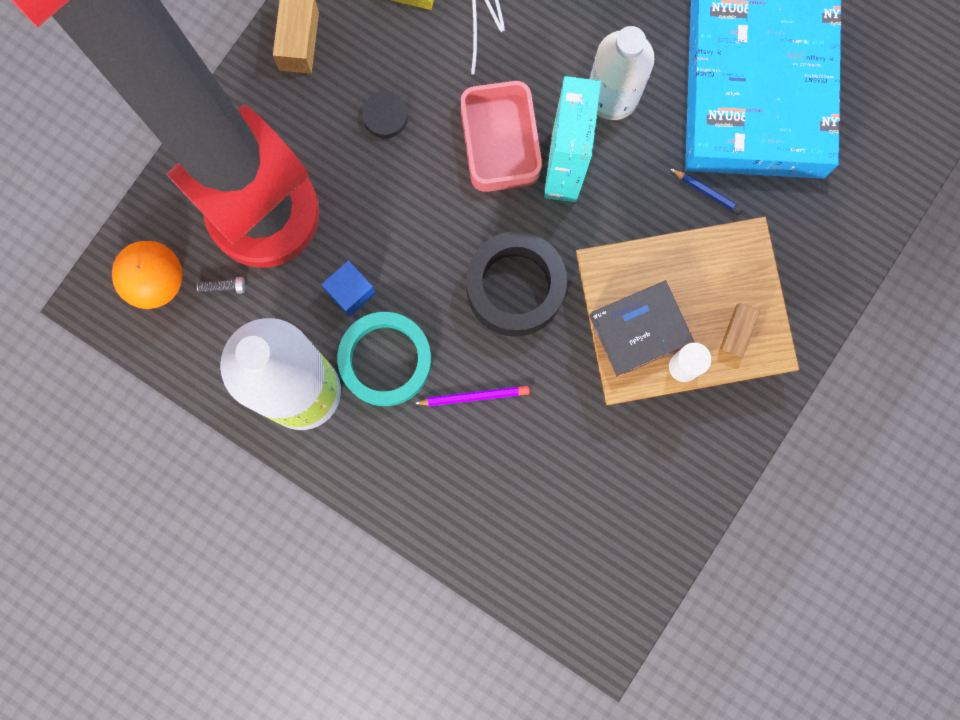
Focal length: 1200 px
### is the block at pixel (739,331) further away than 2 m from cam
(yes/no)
no

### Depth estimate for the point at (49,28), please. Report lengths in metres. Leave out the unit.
2.23

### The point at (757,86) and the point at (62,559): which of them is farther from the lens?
point at (62,559)

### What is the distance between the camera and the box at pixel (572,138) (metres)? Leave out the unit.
1.21

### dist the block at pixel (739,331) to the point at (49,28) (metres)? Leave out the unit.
1.55

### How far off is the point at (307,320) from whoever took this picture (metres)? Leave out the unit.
1.36

